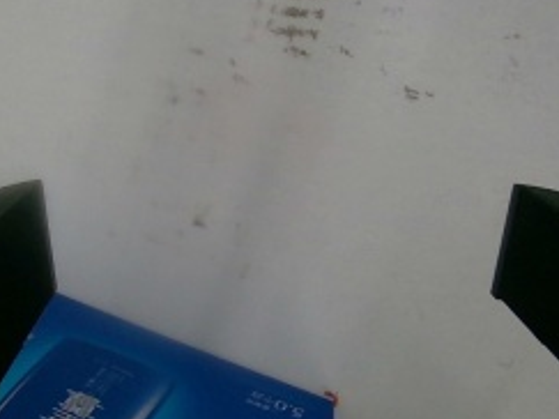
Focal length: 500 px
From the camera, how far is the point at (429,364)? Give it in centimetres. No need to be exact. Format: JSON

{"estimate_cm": 31}

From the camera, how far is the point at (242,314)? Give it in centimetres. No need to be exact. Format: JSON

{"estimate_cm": 31}

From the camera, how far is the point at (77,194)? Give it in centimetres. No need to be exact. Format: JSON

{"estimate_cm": 31}

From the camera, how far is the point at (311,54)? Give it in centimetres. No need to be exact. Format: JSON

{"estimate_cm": 28}

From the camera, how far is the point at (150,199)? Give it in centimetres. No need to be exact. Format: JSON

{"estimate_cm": 30}

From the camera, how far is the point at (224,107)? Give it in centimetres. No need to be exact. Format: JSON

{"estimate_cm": 29}

